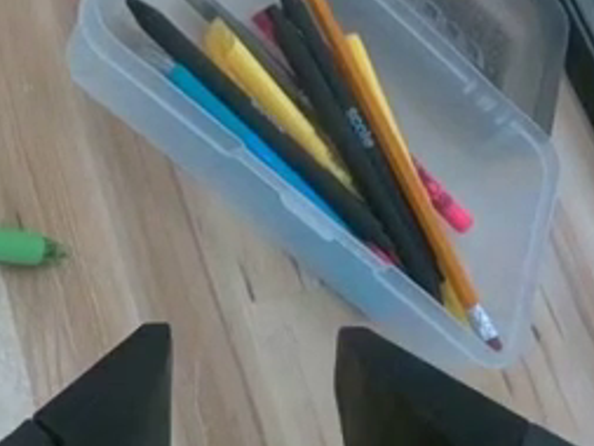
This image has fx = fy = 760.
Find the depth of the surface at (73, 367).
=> I'd estimate 23.4 cm.
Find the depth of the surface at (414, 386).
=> I'd estimate 8.6 cm.
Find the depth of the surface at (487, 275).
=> I'd estimate 35.5 cm.
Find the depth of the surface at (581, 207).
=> I'd estimate 46.4 cm.
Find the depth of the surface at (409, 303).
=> I'd estimate 29.5 cm.
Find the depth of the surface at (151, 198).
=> I'd estimate 27.8 cm.
